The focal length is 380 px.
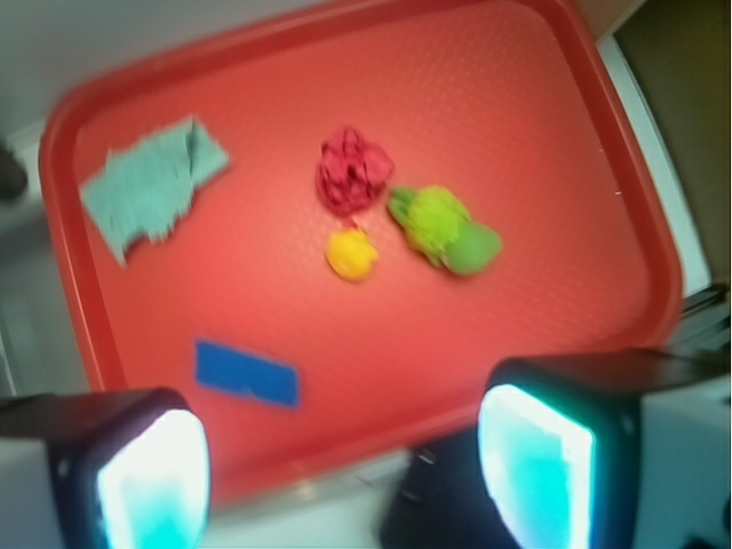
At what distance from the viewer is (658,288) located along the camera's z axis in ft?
0.85

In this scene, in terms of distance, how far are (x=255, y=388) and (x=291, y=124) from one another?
7.08 inches

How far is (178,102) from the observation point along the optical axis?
261 millimetres

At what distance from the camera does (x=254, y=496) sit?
0.804 feet

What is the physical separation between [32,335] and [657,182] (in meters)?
0.49

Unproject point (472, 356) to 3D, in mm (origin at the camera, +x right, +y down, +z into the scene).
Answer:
(85, 52, 254)

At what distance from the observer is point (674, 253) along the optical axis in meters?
0.25

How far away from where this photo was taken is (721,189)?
0.830 ft

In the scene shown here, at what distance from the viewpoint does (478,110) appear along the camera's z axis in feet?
0.88

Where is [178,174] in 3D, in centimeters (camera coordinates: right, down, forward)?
(-11.3, -7.1, 24.8)

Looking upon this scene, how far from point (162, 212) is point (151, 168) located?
31 mm

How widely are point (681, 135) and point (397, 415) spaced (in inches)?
12.17

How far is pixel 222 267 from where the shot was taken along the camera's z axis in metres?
0.25

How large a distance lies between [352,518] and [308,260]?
0.18 m

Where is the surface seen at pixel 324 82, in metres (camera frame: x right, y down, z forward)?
(-0.017, -0.141, 0.265)

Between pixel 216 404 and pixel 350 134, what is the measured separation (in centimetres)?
19.3

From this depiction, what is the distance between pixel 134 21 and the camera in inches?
8.99

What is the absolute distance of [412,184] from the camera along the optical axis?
261mm
